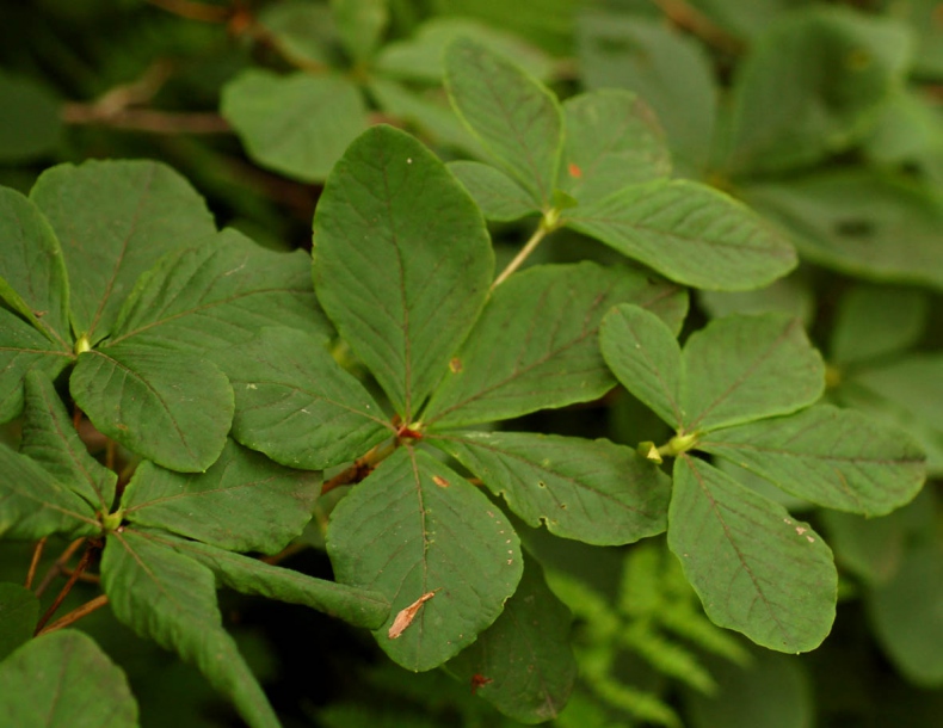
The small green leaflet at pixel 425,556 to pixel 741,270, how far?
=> 93 mm
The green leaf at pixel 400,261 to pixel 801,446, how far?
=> 88 mm
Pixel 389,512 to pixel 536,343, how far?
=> 48 mm
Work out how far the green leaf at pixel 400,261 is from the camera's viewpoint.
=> 252 mm
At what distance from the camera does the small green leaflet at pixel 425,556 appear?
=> 232 mm
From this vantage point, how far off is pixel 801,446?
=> 260 mm
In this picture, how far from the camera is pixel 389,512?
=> 237 mm
